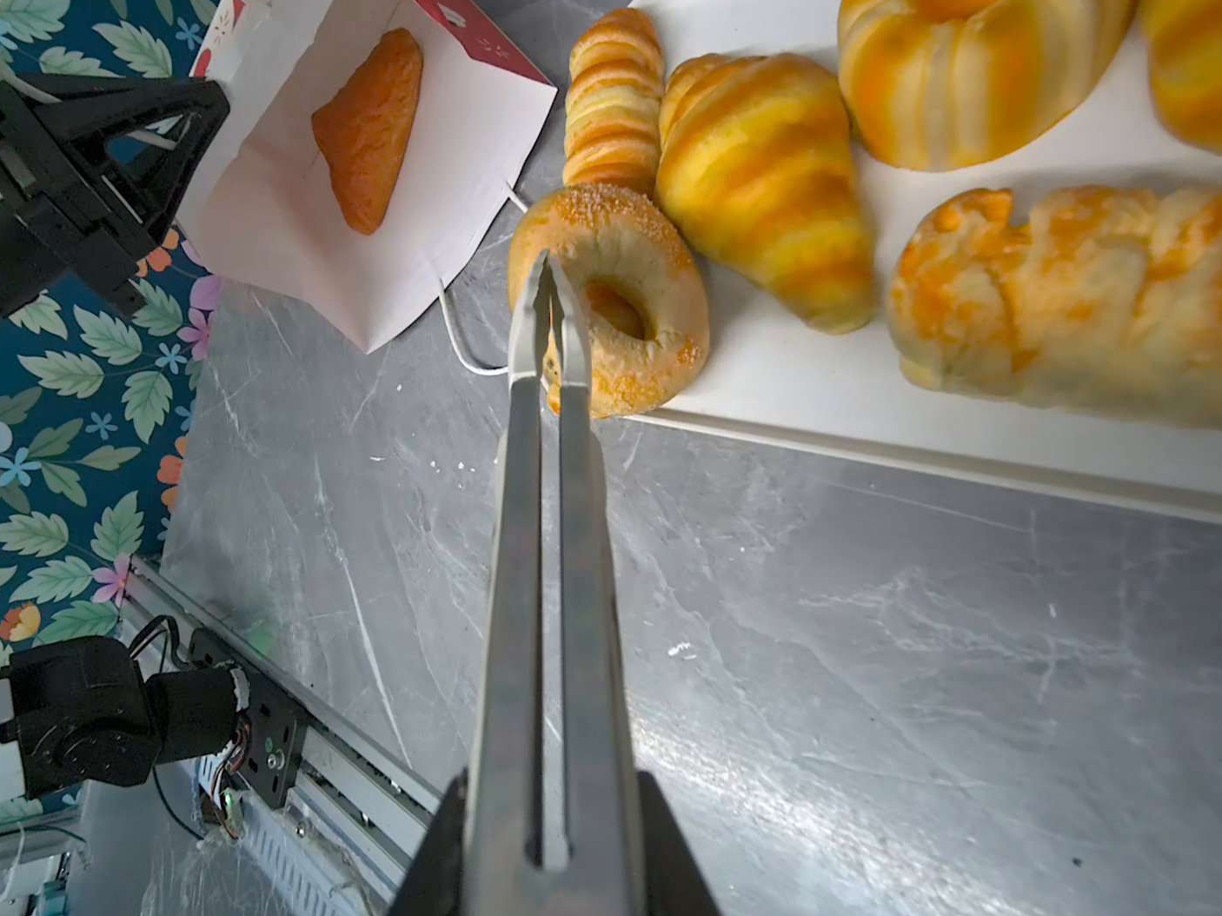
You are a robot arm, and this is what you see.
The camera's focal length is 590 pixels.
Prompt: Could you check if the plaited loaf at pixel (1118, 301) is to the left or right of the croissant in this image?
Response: right

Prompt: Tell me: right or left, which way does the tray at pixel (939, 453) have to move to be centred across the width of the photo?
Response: left

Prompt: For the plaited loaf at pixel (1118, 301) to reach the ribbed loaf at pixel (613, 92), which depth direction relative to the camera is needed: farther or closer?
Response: farther

